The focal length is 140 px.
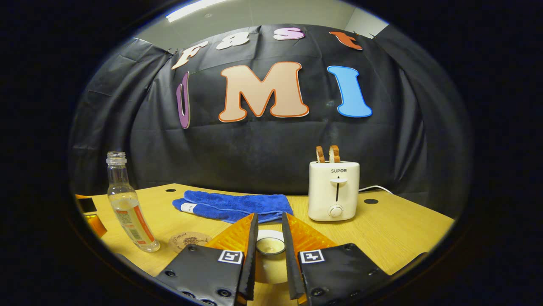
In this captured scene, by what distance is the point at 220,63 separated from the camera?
54.2 cm

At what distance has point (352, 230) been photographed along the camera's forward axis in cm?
23.3

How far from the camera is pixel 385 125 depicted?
42.8cm

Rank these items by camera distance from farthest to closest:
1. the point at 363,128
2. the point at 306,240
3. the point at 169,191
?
the point at 169,191, the point at 363,128, the point at 306,240

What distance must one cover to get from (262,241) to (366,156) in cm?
55.4

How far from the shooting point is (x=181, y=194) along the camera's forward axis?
0.50 metres

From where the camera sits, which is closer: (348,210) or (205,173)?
(348,210)

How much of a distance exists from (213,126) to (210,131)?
3.1cm

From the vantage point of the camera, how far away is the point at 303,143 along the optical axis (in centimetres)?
52.6

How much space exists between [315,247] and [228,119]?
0.58 m

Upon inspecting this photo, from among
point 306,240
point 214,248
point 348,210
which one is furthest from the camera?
point 348,210

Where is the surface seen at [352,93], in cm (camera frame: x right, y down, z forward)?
(35.6, -31.4, 46.1)

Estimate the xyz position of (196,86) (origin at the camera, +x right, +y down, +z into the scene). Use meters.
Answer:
(-0.412, -0.434, 0.558)

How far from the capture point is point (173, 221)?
25.9 centimetres

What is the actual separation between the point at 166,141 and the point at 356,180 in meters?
0.93

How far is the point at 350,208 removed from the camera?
27.5 cm

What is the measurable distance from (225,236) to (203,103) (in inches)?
26.40

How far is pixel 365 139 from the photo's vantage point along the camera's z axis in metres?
0.46

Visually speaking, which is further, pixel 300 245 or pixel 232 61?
pixel 232 61

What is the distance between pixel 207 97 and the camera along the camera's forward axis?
0.55 meters

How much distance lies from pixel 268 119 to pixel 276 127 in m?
0.05

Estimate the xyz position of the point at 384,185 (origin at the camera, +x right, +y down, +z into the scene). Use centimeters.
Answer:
(52.8, 15.2, 45.3)

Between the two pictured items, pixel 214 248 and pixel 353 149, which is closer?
pixel 214 248
